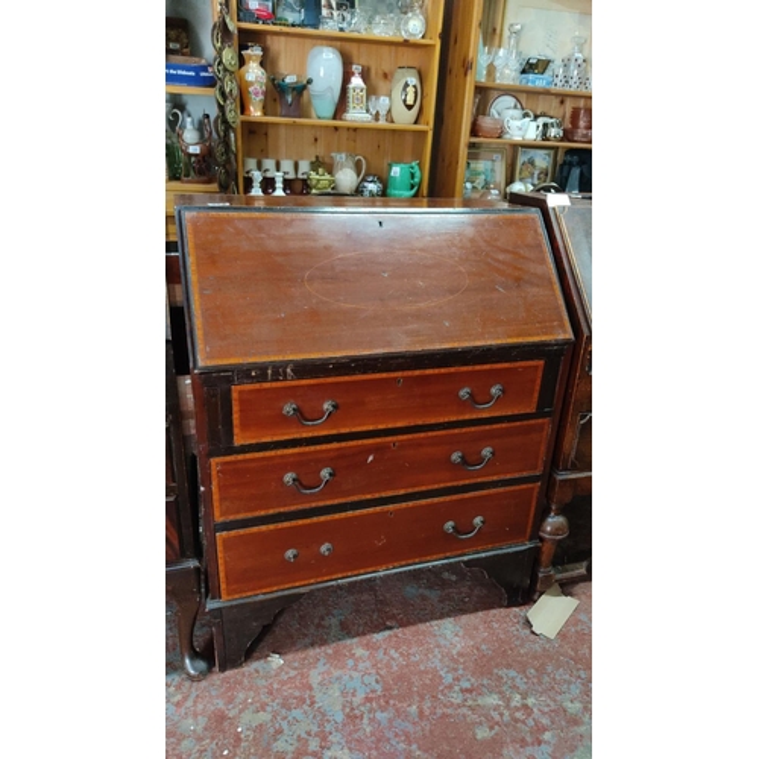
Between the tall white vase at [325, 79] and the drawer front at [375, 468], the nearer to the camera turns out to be the drawer front.
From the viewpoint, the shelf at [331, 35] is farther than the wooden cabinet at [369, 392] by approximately 0.92 m.
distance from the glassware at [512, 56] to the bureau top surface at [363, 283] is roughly 1.58 m
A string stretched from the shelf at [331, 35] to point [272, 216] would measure 1.16 m.
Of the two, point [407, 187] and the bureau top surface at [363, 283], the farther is point [407, 187].
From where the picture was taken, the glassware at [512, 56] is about 2.89 m away.
